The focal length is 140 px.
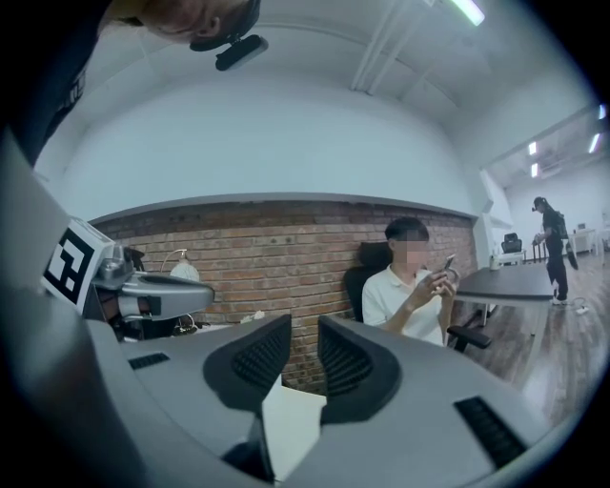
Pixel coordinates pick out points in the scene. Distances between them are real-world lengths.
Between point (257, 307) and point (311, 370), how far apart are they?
1.724 ft

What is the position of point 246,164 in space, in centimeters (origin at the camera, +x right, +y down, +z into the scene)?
(-33.5, -44.2, 69.4)

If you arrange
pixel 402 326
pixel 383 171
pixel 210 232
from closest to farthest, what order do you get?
pixel 402 326 < pixel 210 232 < pixel 383 171

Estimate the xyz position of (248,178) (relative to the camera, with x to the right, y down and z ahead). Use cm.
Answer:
(-31.1, -34.7, 68.4)

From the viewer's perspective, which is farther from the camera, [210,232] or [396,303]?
[210,232]

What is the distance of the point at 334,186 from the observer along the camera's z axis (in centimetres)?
77.6

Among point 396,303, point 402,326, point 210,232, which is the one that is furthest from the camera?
point 210,232

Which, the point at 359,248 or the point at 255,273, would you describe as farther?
the point at 359,248

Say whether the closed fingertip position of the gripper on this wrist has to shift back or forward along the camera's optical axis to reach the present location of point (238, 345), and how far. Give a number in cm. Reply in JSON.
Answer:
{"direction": "back", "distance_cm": 4.9}

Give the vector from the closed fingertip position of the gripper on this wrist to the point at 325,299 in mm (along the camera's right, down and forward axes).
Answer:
(112, 269, 701)

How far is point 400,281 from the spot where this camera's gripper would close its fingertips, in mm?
676

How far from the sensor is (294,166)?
748mm

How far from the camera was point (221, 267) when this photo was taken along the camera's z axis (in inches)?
28.33

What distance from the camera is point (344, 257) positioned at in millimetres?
870

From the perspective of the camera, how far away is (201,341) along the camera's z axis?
0.053 metres

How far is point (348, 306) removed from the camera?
2.719ft

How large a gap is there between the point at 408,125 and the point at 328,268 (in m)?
1.837

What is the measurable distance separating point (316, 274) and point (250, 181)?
0.630 meters

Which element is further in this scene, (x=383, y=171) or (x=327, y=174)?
(x=383, y=171)

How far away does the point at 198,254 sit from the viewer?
0.701 meters

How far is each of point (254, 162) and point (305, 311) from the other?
2.895 ft

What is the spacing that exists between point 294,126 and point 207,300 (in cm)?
108.2

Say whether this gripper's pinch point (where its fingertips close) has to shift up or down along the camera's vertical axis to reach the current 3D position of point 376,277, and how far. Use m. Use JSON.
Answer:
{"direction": "down", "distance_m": 0.115}

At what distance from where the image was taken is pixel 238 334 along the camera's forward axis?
0.223ft

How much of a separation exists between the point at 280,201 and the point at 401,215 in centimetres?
94.2

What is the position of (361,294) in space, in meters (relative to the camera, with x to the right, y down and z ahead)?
(0.293, 0.271, 0.727)

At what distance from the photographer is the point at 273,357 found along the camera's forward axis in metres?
0.082
